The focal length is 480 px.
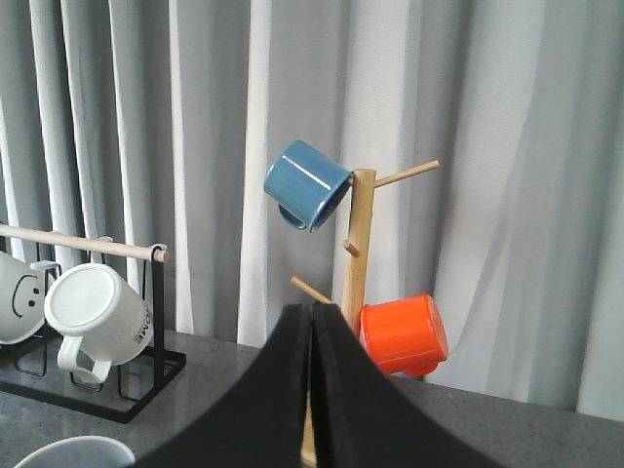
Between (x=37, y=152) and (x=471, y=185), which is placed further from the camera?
(x=37, y=152)

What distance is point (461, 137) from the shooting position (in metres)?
0.562

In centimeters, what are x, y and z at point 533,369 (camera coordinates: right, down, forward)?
(27.8, 18.1, 59.9)

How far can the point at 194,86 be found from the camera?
0.640 m

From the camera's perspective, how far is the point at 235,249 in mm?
716

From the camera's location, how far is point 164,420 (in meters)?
0.534

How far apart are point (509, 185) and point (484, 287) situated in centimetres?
12.5

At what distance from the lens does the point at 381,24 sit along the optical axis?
21.91 inches

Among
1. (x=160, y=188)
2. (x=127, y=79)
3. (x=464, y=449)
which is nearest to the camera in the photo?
(x=464, y=449)

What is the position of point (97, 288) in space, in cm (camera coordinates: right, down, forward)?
(-21.6, 6.7, 49.4)

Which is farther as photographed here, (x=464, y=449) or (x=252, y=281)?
(x=252, y=281)

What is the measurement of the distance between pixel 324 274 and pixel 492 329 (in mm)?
235

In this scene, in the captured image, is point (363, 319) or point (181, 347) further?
point (181, 347)

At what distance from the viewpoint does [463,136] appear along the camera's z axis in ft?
1.836

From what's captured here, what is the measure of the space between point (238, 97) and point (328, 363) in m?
0.612

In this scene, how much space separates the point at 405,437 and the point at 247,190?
0.608m

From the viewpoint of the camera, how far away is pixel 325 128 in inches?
25.49

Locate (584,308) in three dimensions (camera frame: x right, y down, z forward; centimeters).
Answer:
(33.3, 10.4, 58.4)

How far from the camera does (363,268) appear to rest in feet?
1.605

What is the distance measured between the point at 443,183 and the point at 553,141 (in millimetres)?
127

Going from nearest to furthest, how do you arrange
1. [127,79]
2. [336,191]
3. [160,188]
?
[336,191]
[127,79]
[160,188]

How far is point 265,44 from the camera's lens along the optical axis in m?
0.584

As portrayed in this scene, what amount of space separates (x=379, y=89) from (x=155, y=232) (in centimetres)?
39.5
